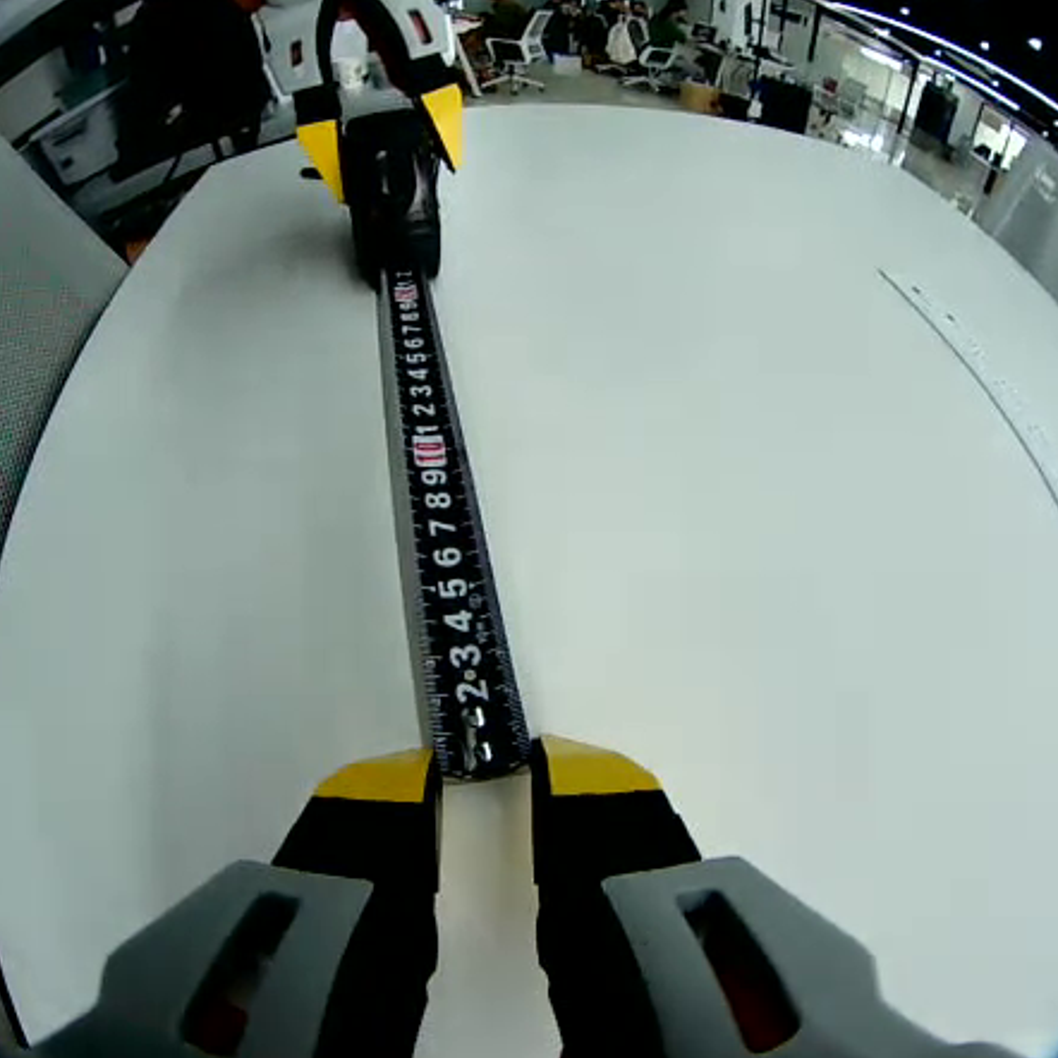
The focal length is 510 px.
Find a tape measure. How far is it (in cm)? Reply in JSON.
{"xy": [465, 676], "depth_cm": 12.1}
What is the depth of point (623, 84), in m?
3.640
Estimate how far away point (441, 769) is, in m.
0.106
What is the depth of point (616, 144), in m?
0.386
